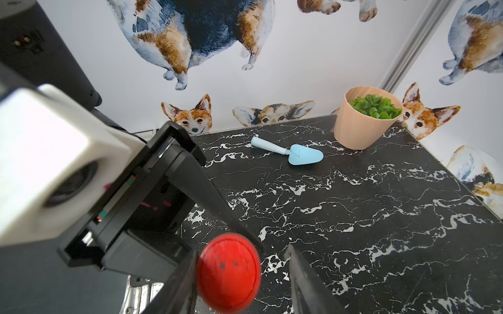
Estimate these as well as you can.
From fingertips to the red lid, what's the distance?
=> 16 millimeters
